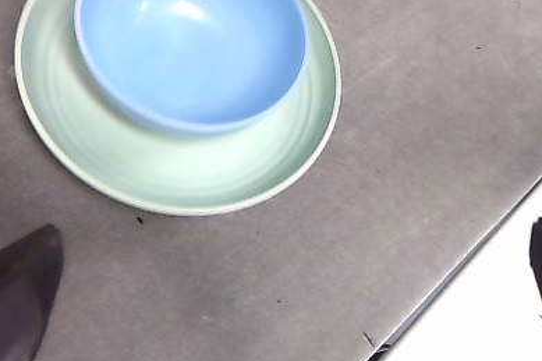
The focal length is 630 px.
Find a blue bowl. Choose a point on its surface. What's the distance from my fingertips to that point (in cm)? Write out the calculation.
Where the fingertips would meet: at (303, 239), depth: about 12.3 cm
Blue bowl: at (191, 24), depth: about 44.3 cm
Forward = object depth - fingertip depth = 44.3 - 12.3 = 32.0 cm
Right of the fingertips: about -7.6 cm
Down from the fingertips: about -7.4 cm
Straight-line distance = sqrt(forward^2 + right^2 + down^2) = sqrt(32.0^2 + (-7.6)^2 + (-7.4)^2) = 33.7 cm
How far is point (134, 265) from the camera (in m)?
0.378
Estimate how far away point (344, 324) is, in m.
0.390
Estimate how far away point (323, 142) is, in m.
0.422
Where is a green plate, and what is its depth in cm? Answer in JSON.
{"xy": [166, 173], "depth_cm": 39.7}
